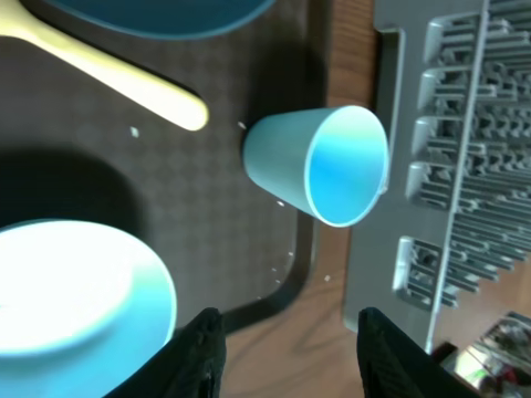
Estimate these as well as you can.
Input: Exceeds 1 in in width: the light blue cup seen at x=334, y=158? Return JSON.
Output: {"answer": true}
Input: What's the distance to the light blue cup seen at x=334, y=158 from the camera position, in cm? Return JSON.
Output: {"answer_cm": 27.0}
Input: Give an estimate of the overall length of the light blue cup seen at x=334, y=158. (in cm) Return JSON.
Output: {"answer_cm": 9.9}
